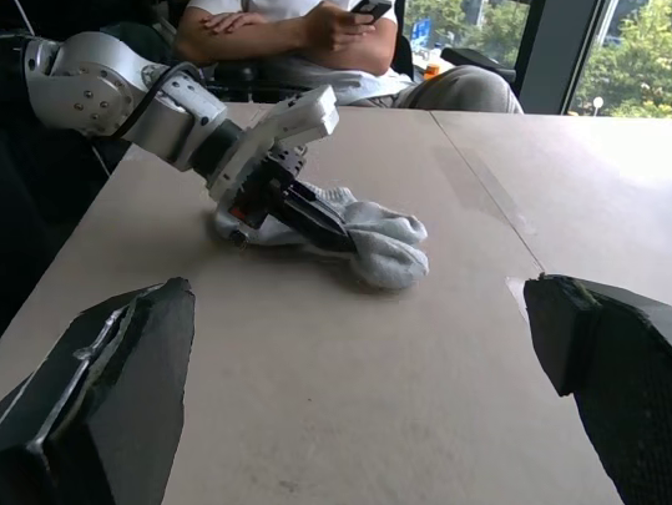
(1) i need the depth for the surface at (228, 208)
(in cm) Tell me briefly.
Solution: 36.8 centimetres, roughly.
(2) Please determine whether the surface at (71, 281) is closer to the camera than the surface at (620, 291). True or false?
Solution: false
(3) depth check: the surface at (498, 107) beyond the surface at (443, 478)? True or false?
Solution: true
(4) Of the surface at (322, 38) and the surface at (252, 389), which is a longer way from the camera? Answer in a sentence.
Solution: My answer is the surface at (322, 38).
